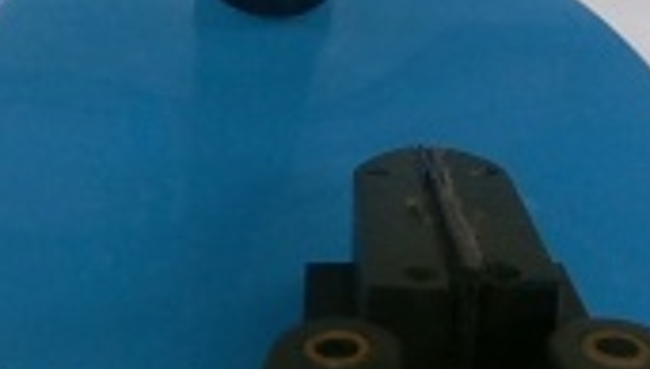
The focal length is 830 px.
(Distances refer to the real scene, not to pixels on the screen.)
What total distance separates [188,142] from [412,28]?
49 millimetres

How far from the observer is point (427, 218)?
0.092 m

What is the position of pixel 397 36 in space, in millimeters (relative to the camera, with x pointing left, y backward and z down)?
(-13, -150, -27)

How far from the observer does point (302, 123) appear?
5.26 inches

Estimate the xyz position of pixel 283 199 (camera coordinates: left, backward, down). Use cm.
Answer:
(0.6, -12.4, 0.2)

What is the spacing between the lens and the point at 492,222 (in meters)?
0.089

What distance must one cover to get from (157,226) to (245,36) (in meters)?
0.042

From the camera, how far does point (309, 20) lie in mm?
149

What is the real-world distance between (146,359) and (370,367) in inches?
1.83

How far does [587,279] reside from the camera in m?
0.123

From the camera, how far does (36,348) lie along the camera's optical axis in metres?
0.106

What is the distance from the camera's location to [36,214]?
117 millimetres

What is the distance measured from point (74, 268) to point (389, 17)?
0.074 m

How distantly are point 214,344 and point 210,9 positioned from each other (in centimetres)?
6.5

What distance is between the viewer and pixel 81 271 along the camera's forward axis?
0.113 metres

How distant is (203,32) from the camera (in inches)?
5.66

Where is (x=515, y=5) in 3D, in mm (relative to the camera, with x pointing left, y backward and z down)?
(-37, -160, -34)

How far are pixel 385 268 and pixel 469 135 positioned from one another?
0.199 ft
